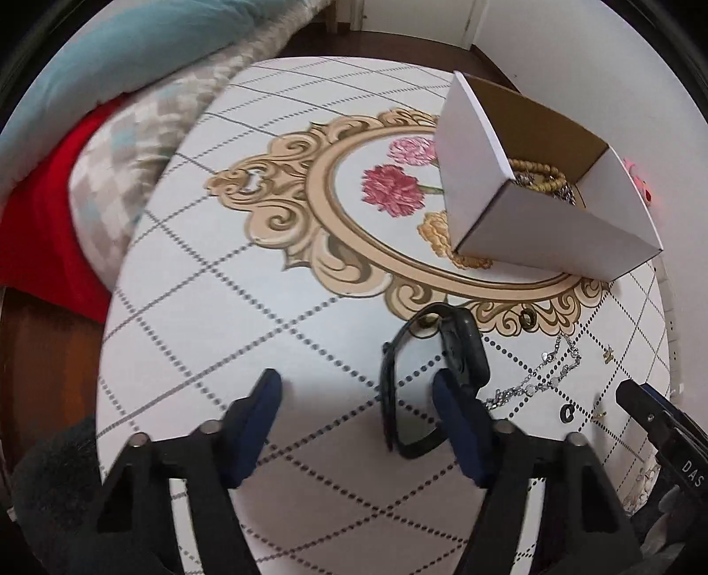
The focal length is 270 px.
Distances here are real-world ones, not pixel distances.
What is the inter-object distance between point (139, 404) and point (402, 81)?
376 mm

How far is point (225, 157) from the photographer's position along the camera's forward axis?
174 mm

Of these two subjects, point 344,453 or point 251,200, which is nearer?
point 344,453

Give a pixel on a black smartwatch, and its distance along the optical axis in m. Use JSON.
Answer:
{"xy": [460, 349], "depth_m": 0.114}

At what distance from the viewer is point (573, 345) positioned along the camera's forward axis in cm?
14.5

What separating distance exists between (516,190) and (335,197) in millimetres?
110

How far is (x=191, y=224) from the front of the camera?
0.501ft

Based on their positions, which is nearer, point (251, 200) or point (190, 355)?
point (190, 355)

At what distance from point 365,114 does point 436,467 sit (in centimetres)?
26.7

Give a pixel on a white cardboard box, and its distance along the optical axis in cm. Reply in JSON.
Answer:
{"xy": [549, 235], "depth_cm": 12.2}

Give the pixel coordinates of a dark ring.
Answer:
(566,412)

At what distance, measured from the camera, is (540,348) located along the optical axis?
0.143 metres

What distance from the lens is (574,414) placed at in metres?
0.129

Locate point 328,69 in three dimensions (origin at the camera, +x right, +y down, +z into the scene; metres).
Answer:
(-0.033, -0.268, 0.229)

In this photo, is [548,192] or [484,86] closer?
[484,86]

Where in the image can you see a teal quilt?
(111, 57)

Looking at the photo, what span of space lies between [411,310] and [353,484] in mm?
97

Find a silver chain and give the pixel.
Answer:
[535,376]

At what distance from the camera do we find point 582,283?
0.162 meters

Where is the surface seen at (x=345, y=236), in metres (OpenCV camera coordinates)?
(-0.006, -0.038, 0.156)

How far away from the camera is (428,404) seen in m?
0.130

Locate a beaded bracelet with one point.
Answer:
(536,168)

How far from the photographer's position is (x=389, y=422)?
12.2 cm
